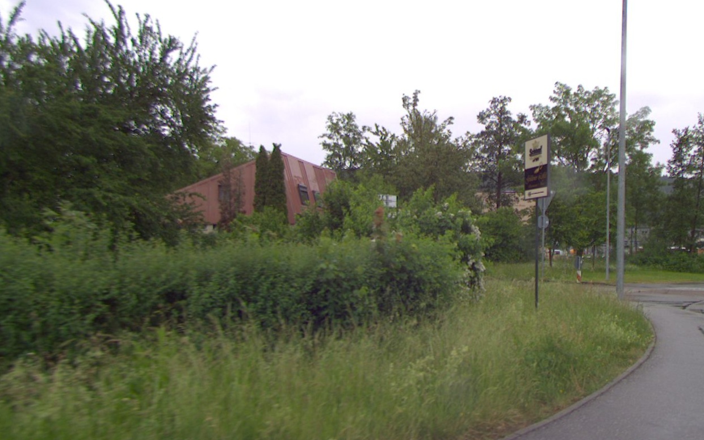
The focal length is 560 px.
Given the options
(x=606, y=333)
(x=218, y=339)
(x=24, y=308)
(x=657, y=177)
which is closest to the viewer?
(x=24, y=308)

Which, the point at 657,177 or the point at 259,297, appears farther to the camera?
the point at 657,177

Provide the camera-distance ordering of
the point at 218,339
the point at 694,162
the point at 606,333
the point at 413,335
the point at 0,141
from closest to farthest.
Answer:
1. the point at 218,339
2. the point at 413,335
3. the point at 606,333
4. the point at 0,141
5. the point at 694,162

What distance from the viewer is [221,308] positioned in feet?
18.1

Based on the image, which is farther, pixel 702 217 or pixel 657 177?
pixel 657 177

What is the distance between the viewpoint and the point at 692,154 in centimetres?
4658

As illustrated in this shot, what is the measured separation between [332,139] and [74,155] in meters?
44.7

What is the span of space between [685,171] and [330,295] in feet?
160

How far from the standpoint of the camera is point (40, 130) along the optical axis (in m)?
14.8

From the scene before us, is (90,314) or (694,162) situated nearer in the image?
(90,314)

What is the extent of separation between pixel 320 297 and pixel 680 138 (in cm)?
4888

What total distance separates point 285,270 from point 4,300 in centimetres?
235

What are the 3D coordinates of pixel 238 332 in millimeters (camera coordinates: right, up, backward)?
(-1069, -1039, -5444)

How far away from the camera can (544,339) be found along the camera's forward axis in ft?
20.4

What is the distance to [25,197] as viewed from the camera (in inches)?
571

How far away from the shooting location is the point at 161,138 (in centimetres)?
1758

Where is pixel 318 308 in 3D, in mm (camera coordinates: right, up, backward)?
(-353, -918, -6119)

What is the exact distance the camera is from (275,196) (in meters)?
34.5

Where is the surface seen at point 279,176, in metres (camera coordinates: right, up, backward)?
(-4.29, 2.44, -34.66)

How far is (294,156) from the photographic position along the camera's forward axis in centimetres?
4123

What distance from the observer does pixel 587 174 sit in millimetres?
43476

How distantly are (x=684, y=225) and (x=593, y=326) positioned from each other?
1802 inches

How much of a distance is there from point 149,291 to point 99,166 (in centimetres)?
1219
